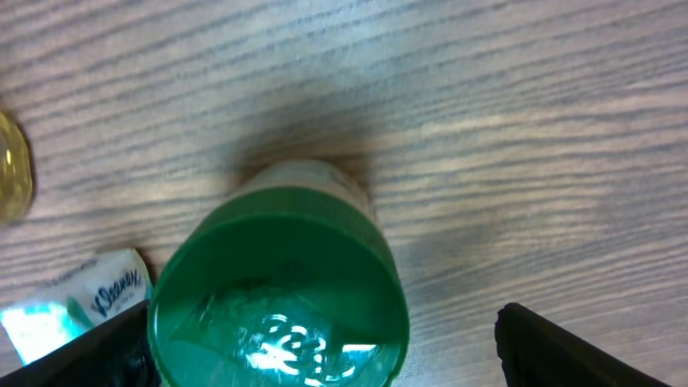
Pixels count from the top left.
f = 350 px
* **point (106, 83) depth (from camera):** 0.15 m
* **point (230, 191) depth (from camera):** 0.16 m
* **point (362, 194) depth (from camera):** 0.16 m
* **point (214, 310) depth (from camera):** 0.08 m
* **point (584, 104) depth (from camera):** 0.16 m
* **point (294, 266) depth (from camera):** 0.08 m
